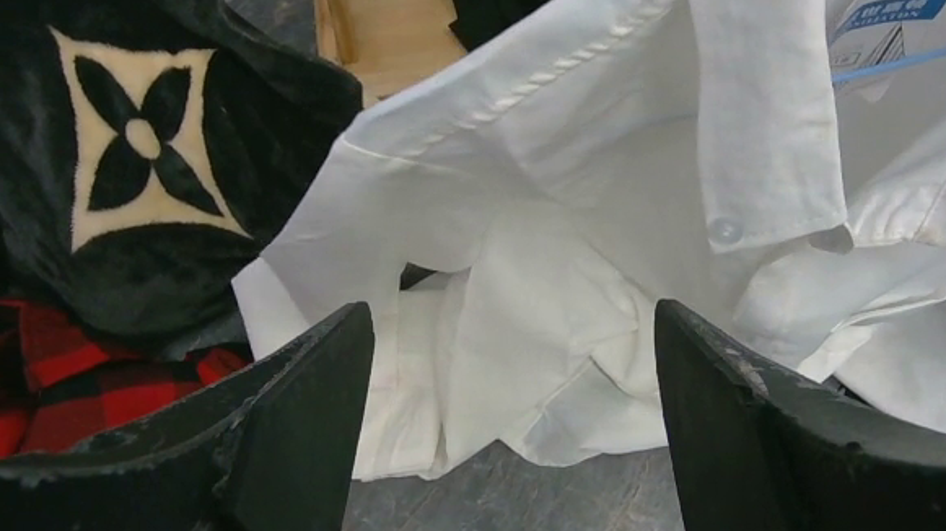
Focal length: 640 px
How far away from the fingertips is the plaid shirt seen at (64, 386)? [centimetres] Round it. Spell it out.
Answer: Thirty-five centimetres.
